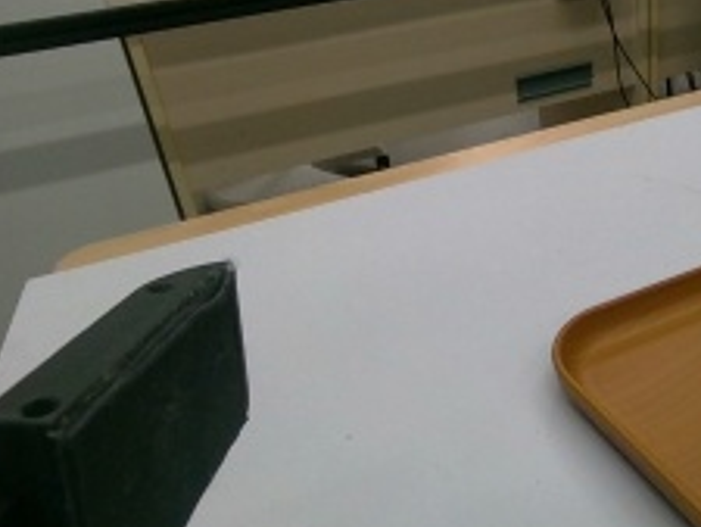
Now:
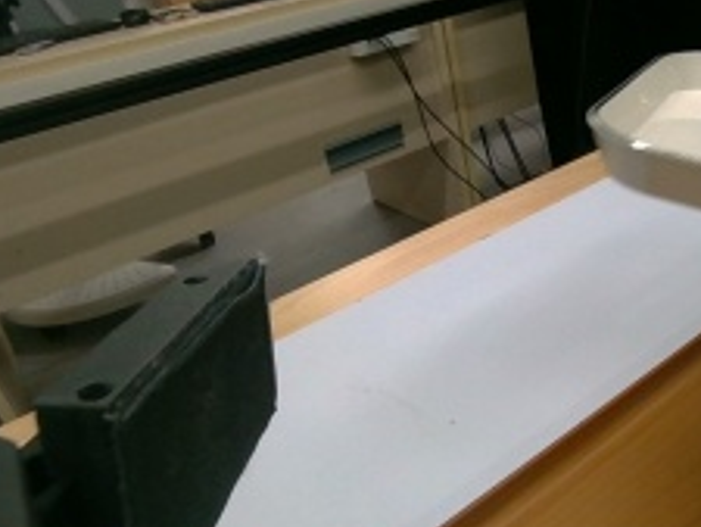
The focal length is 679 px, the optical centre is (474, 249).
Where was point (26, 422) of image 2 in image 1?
[315, 191]
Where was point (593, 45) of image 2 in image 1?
out of view
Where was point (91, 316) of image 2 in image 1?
hidden
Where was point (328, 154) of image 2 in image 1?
[519, 83]
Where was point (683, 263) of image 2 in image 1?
out of view
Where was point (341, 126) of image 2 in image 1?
[535, 57]
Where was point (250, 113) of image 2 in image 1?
[454, 33]
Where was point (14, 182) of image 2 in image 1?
[247, 68]
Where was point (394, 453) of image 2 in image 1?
[686, 216]
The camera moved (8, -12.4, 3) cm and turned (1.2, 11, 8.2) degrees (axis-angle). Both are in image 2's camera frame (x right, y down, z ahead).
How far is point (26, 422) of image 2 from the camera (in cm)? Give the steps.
Same point in image 1: (315, 191)
Lens distortion: small
With the camera's turn undone = (315, 191) rotated by (-1.2, -11, -8.2) degrees = (164, 236)
Parallax in y = 236 - 422 = -186 px
Pixels from centre = 236 - 249 = -13 px
Depth = (focal length · move down - pixels from centre · move ahead) / parallax = (679 · (-12.4) - (-13) · 3) / (-186) = (-8419.6 - (-39)) / (-186) = -8380.6 / (-186) = 45.1 cm
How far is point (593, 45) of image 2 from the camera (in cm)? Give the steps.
Same point in image 1: out of view, so can't triangulate
Depth ≈ 142.9 cm
